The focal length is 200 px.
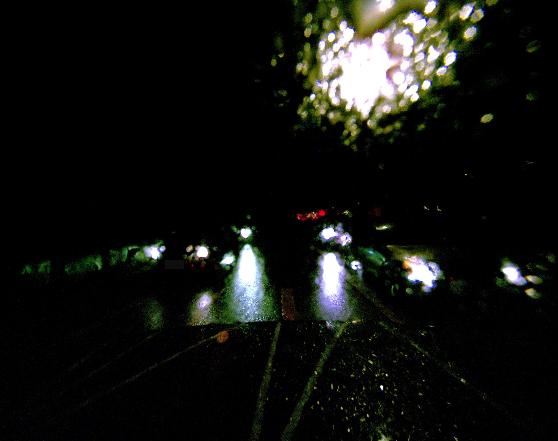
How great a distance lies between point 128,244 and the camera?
7.56 metres

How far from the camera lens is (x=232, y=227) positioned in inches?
335

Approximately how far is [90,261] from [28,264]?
1350 mm

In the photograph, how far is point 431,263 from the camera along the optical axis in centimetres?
341

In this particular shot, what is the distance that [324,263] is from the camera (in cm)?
749

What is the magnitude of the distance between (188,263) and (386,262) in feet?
15.8

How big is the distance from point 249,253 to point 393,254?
739 cm

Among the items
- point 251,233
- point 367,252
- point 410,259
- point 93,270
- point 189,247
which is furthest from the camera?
point 251,233

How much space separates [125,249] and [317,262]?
23.9 feet

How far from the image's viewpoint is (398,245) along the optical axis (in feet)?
17.4

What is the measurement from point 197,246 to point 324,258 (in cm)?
527

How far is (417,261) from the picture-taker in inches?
140

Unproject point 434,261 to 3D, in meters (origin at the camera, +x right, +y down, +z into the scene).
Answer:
(2.84, 0.70, 3.59)

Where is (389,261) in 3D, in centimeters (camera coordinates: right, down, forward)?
(221, 79, 394)

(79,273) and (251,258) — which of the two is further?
(251,258)

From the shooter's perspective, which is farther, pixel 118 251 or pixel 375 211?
pixel 375 211

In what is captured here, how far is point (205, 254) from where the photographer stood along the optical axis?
5636 mm

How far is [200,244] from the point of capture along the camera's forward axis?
5.83 meters

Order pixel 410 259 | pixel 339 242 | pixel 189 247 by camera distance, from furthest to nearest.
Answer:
1. pixel 339 242
2. pixel 189 247
3. pixel 410 259

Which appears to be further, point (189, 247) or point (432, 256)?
point (189, 247)

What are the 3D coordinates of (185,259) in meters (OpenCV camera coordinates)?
(-2.54, 0.97, 5.26)

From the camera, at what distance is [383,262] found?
4.10m

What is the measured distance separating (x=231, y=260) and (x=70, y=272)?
4.87 metres
